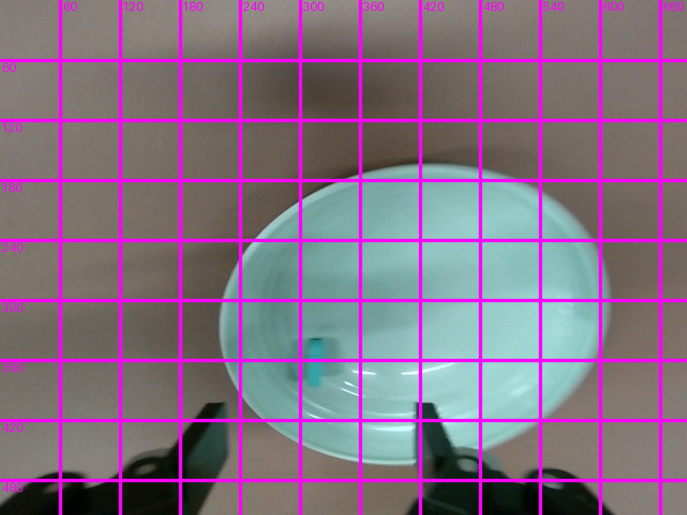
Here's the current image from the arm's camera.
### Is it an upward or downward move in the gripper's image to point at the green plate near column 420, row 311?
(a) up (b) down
a

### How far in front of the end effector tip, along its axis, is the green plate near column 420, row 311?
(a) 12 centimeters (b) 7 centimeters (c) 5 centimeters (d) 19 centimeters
b

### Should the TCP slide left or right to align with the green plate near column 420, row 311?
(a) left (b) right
b

